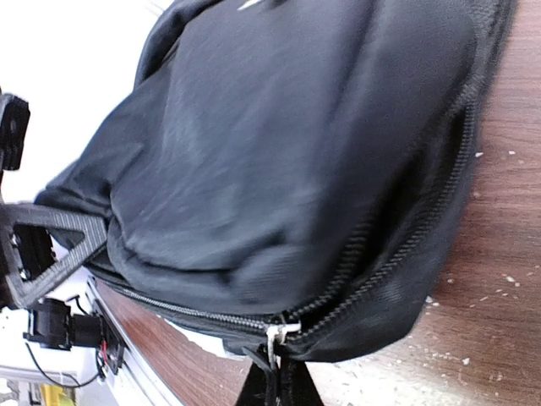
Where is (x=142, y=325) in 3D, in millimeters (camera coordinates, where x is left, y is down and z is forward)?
(184, 172, 345)

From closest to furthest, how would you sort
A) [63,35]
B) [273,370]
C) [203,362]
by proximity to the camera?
[273,370] → [203,362] → [63,35]

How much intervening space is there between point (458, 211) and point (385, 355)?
3.71 inches

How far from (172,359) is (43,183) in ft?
1.671

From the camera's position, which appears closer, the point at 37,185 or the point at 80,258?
the point at 80,258

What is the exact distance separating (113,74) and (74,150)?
216mm

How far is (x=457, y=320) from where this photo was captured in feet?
0.411

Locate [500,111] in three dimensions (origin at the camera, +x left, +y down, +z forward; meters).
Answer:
(-0.142, -0.056, 0.135)

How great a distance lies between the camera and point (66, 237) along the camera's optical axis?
144mm

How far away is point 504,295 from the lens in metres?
0.112

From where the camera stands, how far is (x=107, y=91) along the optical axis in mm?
586

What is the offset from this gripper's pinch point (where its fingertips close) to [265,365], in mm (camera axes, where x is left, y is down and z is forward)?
(4, -6, -17)

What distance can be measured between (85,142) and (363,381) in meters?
0.693

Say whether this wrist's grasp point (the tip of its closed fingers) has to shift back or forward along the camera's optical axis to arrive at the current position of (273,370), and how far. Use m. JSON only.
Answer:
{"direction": "back", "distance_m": 0.018}

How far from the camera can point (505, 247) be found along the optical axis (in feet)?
0.388

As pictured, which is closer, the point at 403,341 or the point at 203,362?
the point at 403,341

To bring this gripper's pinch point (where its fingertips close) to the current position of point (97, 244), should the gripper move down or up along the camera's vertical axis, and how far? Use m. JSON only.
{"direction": "up", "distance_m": 0.029}

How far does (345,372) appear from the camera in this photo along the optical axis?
6.20 inches

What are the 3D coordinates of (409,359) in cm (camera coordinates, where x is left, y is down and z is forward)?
(-7.8, 9.1, 13.6)

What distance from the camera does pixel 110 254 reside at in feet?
0.450

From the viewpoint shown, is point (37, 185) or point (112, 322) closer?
point (112, 322)

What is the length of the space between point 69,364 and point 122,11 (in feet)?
3.108

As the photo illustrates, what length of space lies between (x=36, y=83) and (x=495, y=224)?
2.592ft

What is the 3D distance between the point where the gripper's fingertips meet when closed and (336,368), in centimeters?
9.6

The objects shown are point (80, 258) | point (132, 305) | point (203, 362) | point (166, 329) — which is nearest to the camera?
point (80, 258)

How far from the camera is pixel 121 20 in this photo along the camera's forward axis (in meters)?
0.580

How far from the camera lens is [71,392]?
527 millimetres
